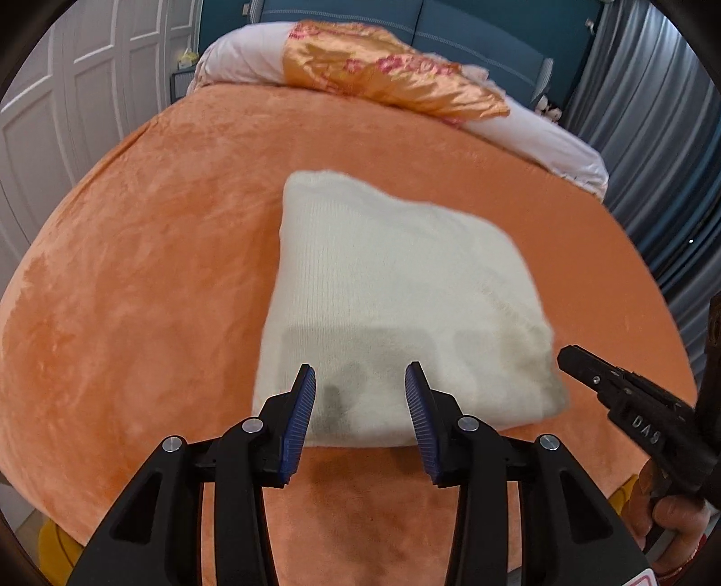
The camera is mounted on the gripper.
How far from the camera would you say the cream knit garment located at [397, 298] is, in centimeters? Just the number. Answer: 19
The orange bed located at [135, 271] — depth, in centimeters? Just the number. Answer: 21
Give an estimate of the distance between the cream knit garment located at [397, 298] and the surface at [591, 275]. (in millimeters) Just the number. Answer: 481
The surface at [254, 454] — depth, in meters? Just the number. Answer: 0.07
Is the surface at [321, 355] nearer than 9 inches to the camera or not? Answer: yes
